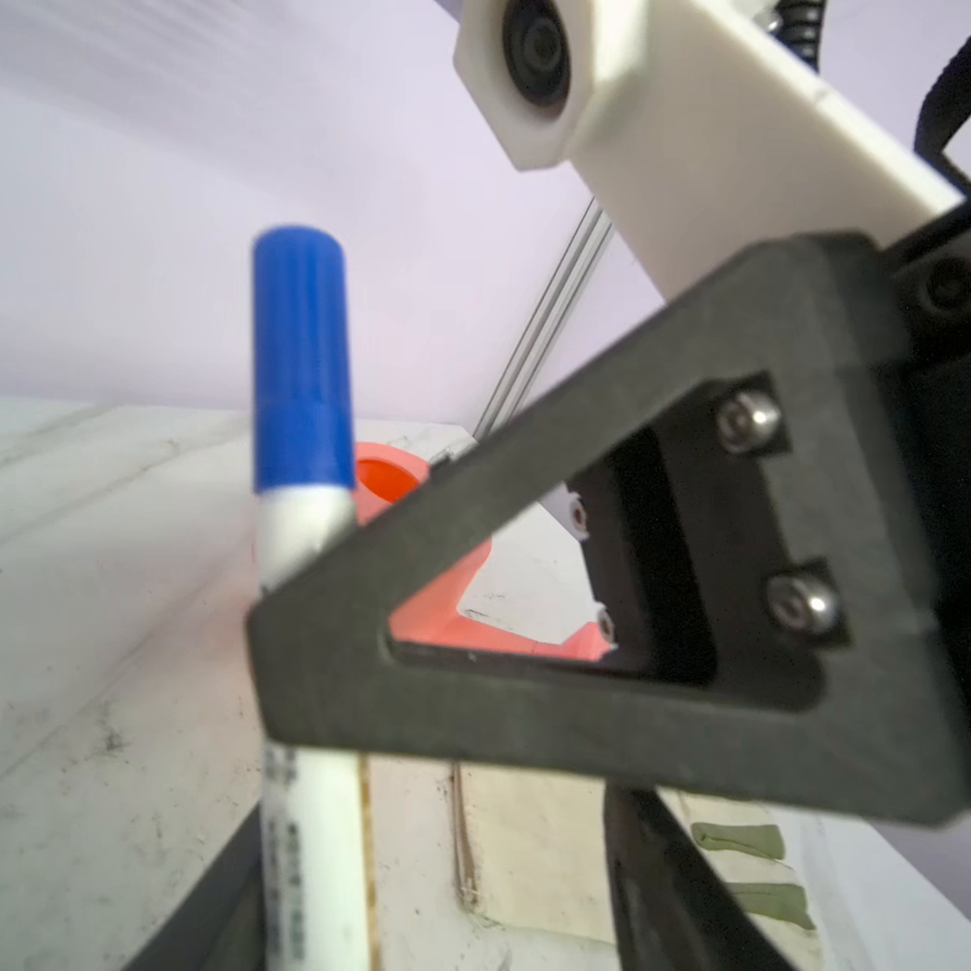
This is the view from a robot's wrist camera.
[request] To centre the white pen seen at (317, 844), which direction would be productive to pan, right or left?
A: right
B: left
[reply] B
[request] For someone standing behind the camera and looking the same way, is the blue cap seen at (301, 277) to their left or right?
A: left
B: right
[reply] A
[request] Which of the white pen seen at (317, 844) or the blue cap seen at (301, 277) leaves more empty space between itself and the top of the image?
A: the white pen
B: the blue cap
[reply] A
